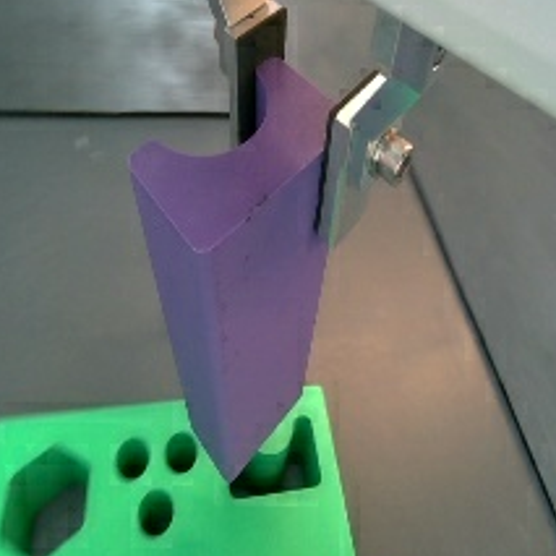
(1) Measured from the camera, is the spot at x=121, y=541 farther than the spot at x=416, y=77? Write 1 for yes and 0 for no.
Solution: 1
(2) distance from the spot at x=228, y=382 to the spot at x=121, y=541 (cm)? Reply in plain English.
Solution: The estimated distance from the spot at x=121, y=541 to the spot at x=228, y=382 is 14.1 cm.
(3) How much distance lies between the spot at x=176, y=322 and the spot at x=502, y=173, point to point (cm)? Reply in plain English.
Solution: In the real scene, the spot at x=176, y=322 and the spot at x=502, y=173 are separated by 41.9 cm, point to point.
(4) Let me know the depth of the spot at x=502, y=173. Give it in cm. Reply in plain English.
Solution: The z-distance from the camera to the spot at x=502, y=173 is 44.7 cm.
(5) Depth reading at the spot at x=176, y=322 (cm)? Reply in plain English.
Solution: The camera is separated from the spot at x=176, y=322 by 15.5 cm.
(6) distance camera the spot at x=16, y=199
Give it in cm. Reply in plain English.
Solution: As far as I can tell, the spot at x=16, y=199 is 43.4 cm from the camera.
